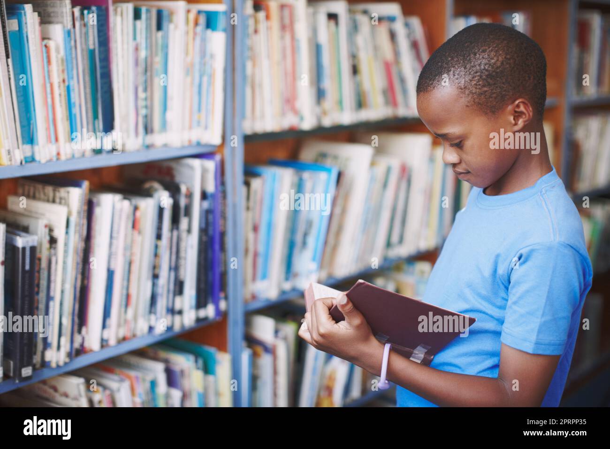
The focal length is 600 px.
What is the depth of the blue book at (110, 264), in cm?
129.1
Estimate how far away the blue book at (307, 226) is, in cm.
168.5
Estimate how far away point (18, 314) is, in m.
1.14
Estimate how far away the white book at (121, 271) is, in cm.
130.2
